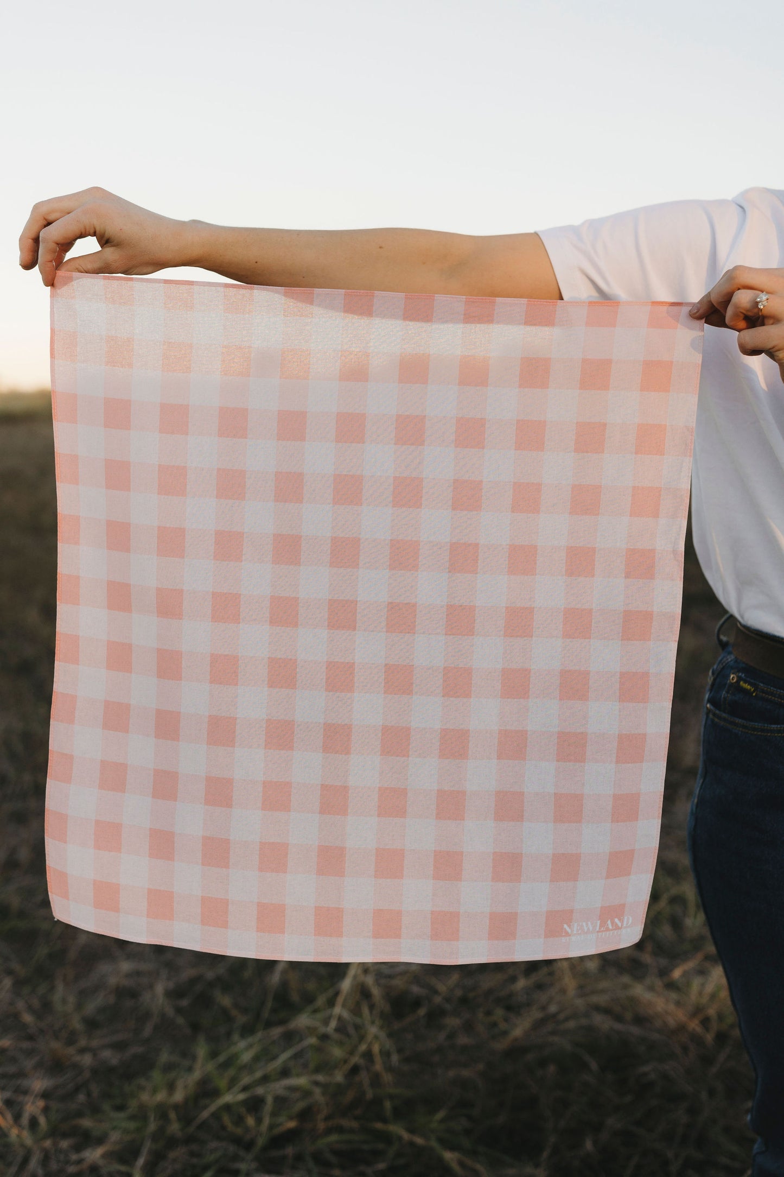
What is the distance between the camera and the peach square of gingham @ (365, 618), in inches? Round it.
Roughly 43 in from the viewpoint.
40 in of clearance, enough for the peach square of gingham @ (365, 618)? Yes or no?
yes
